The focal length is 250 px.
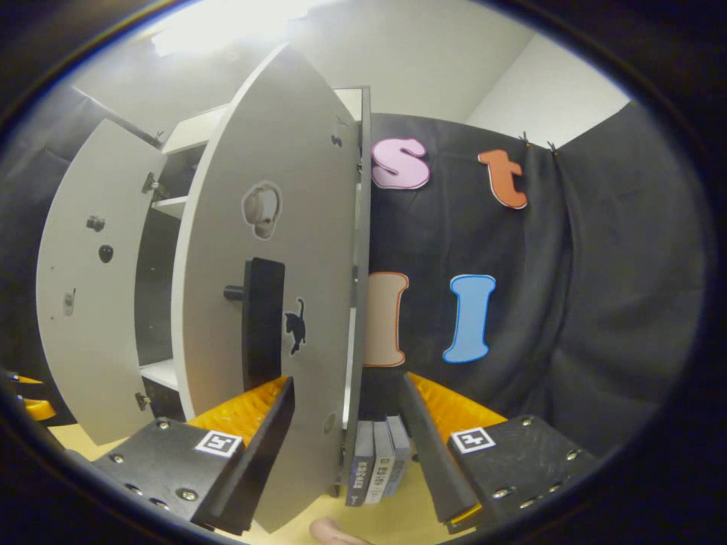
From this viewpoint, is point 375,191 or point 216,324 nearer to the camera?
point 216,324

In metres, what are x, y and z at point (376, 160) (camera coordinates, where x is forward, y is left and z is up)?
(0.732, -0.051, 0.427)

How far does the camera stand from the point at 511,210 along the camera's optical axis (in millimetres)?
697

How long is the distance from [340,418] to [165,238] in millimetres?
613

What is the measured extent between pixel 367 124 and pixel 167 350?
2.568 ft

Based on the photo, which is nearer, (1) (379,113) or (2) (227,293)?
(2) (227,293)

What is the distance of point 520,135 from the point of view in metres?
0.764

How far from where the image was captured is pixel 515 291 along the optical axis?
0.676 meters

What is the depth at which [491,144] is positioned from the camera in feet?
2.379

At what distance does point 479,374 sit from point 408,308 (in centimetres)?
36.1

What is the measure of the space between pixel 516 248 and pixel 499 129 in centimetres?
120.2

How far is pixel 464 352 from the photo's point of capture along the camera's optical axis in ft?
2.213

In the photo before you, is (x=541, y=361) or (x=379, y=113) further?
(x=379, y=113)

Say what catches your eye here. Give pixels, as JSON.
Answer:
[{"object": "black handle", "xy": [263, 322]}]

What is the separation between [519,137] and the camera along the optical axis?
74.7cm

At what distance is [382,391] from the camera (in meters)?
0.674

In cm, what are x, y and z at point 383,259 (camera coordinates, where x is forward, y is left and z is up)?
(70.2, -5.9, 4.4)

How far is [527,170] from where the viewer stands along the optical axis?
70.9 centimetres
